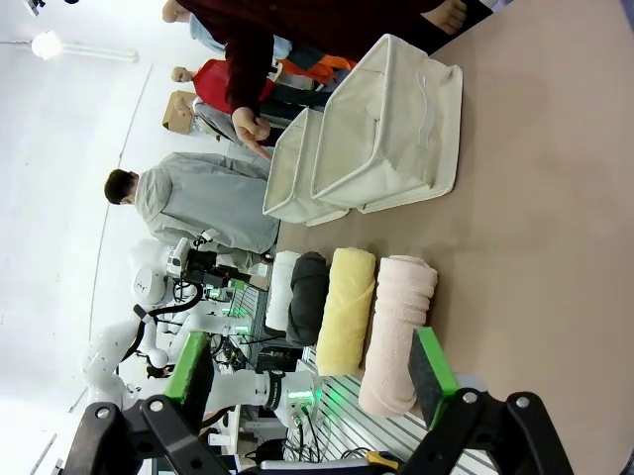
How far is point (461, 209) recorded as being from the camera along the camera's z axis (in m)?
0.46

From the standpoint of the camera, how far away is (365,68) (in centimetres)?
55.8

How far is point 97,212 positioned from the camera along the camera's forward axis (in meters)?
4.24

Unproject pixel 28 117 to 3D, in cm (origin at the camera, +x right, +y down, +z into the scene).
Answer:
(-411.7, -180.3, 368.4)

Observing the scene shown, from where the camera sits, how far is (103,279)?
426.5 cm

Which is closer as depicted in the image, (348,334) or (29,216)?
(348,334)

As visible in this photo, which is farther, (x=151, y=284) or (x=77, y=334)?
(x=77, y=334)

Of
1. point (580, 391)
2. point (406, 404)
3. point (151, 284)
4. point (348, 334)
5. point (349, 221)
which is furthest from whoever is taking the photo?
point (151, 284)

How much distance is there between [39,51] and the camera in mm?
3423

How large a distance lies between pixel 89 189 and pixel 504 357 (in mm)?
5146

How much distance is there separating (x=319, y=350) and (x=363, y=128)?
45.3 centimetres

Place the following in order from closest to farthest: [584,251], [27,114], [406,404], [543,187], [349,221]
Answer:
[584,251], [543,187], [406,404], [349,221], [27,114]

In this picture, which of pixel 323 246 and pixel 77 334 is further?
pixel 77 334

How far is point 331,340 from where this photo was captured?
1.937 feet

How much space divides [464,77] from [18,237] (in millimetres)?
5363

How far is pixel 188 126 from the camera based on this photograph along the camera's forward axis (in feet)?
15.51

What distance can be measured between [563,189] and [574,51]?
16.9cm

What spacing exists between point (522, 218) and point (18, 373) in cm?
576.8

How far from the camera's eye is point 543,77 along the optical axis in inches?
13.34

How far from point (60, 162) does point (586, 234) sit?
5.41 meters

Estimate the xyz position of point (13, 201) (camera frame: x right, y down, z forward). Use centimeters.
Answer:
(-417.8, -58.4, 363.9)

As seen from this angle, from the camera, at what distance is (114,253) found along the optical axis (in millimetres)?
4339

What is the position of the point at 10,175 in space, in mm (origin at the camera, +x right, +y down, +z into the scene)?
(-4260, -947, 3602)
